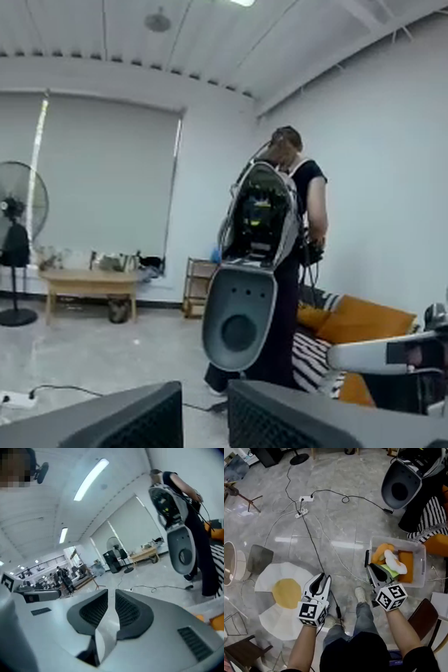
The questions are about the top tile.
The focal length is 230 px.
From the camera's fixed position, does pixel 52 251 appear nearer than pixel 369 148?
No

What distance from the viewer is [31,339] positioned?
4.250ft

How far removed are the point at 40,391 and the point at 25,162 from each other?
264.5 cm

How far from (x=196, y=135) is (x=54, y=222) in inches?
81.76

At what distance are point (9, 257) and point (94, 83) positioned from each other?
7.521 feet

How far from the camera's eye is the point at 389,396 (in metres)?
0.158

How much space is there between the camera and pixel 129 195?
108.16 inches

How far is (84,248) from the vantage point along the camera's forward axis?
2496 mm

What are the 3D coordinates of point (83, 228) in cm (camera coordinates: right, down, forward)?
(-168.9, 0.5, 250.8)

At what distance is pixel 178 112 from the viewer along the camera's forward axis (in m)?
3.004

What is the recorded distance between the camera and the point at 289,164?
110.3 centimetres

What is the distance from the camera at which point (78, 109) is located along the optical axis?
8.291ft

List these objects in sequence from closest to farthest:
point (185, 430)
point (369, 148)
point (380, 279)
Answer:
point (185, 430)
point (380, 279)
point (369, 148)

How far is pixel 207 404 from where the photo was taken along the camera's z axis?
106.3 centimetres

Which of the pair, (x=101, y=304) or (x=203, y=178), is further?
(x=203, y=178)

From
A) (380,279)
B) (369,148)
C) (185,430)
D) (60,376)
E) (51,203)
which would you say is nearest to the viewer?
(185,430)

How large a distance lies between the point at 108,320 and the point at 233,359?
1.727m

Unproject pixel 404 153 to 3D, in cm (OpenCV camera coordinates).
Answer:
(125.2, -53.4, 142.5)

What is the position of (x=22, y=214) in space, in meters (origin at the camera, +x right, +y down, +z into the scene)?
(-1.753, -0.158, 1.620)

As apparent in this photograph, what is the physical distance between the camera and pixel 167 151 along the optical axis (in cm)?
295.4

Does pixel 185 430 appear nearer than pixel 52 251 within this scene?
Yes

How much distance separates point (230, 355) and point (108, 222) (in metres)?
2.331

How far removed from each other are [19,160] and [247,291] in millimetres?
3082
